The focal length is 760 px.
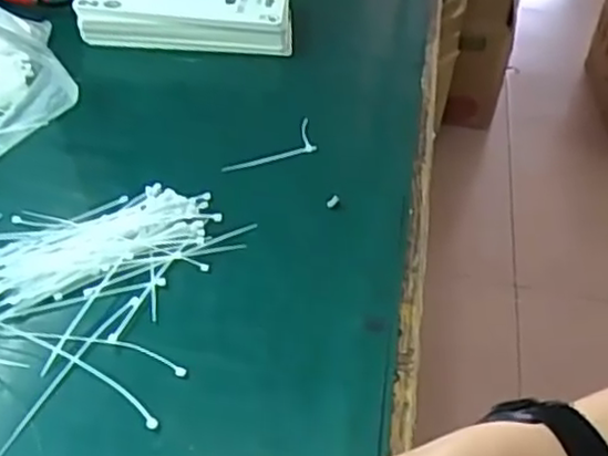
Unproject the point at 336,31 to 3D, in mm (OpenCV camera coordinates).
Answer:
(30, -184, 711)

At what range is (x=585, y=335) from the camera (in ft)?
5.132

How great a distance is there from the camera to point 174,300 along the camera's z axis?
44.0 cm

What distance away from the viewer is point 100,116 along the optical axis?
0.582 meters

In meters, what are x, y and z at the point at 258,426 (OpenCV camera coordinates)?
(-0.023, 0.099, 0.377)

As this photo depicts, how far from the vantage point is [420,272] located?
1.559 ft

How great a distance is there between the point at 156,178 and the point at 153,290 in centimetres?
9.6

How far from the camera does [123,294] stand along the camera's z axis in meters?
0.441

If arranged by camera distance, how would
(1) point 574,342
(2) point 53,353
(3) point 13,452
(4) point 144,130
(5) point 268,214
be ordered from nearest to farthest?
1. (3) point 13,452
2. (2) point 53,353
3. (5) point 268,214
4. (4) point 144,130
5. (1) point 574,342

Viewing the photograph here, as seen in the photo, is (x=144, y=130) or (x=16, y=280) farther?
(x=144, y=130)

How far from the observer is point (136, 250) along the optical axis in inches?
18.05

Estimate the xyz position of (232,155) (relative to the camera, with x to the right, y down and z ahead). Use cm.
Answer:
(-5.2, -5.2, 54.6)

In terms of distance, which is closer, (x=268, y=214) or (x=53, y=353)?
(x=53, y=353)

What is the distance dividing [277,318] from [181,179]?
134 mm

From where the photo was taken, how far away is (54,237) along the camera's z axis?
464 mm

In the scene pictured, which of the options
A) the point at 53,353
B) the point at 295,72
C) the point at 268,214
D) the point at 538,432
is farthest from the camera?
the point at 295,72

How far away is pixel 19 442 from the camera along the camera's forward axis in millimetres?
365

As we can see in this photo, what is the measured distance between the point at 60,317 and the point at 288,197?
17.1 centimetres

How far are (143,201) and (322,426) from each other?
0.652 feet

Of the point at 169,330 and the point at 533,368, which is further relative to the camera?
the point at 533,368

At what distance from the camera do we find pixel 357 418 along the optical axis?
38.4cm

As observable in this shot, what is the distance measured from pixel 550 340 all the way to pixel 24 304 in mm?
1337

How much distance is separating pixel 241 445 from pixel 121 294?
0.125 metres
